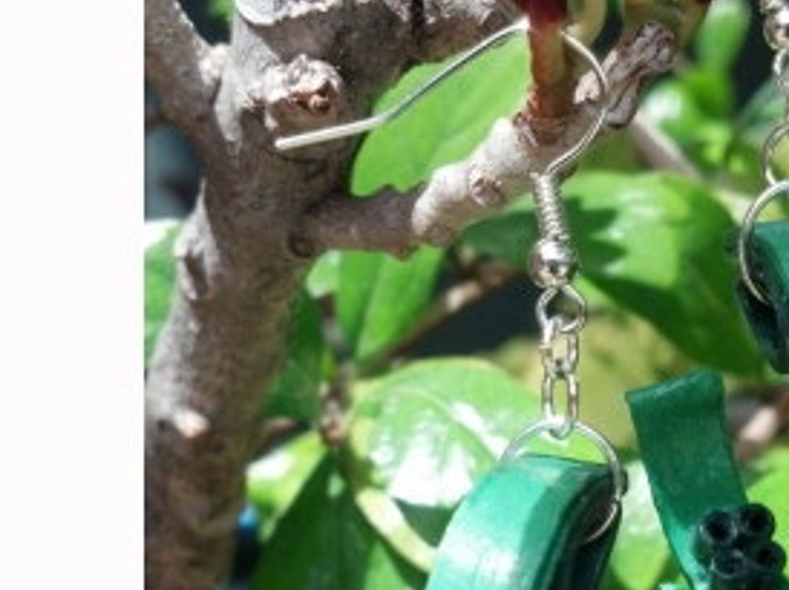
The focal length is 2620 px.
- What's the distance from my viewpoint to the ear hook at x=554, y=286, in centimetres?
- About 16.0 cm.
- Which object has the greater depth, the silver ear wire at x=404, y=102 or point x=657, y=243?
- Point x=657, y=243.
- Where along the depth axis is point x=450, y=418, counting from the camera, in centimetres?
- About 18.6 cm.
